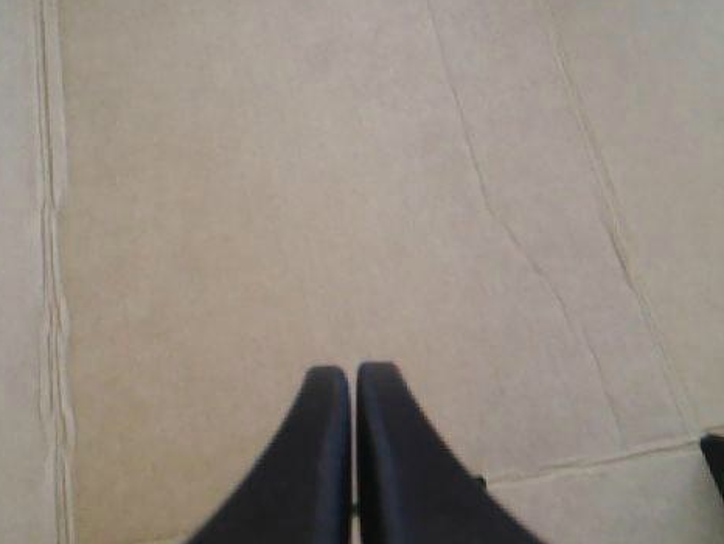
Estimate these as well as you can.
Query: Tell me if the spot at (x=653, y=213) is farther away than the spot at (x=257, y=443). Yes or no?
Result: Yes
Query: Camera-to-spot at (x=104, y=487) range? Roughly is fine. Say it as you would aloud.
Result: Twenty-three centimetres
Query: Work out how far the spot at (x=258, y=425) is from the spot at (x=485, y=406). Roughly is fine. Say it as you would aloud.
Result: Seven centimetres
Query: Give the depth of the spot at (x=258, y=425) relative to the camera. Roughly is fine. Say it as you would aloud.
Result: Twenty-four centimetres
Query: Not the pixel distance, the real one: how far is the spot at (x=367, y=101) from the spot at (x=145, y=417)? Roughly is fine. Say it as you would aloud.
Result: Fourteen centimetres
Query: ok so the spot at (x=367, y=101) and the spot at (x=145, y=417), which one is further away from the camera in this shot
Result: The spot at (x=367, y=101)
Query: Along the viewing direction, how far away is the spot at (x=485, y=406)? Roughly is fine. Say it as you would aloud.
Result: Twenty-four centimetres
